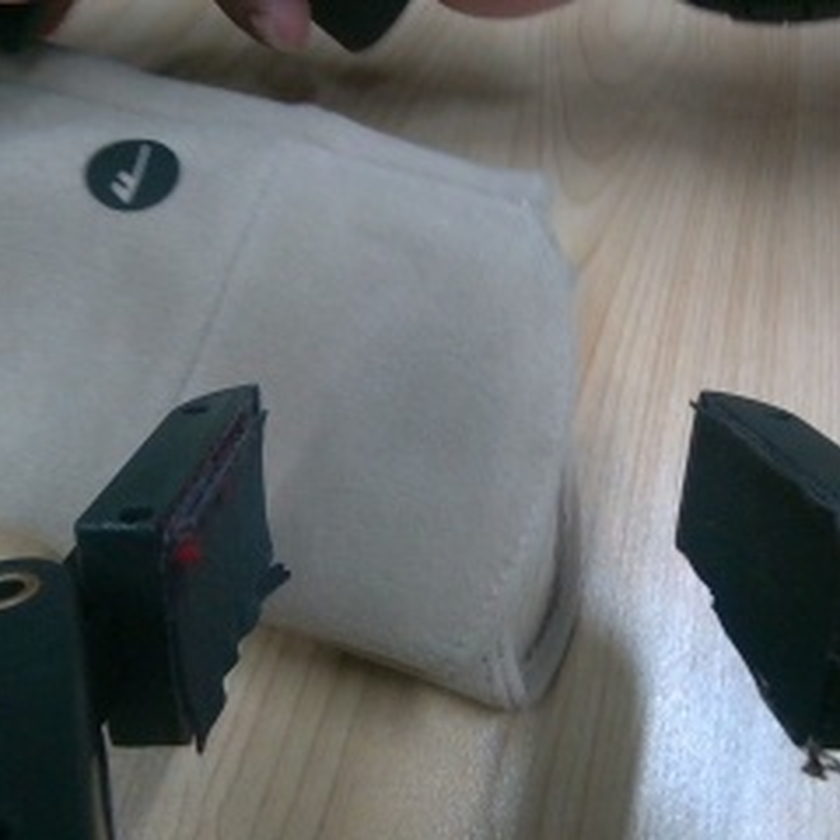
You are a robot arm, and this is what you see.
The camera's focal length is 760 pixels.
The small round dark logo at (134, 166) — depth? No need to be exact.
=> 0.12 m
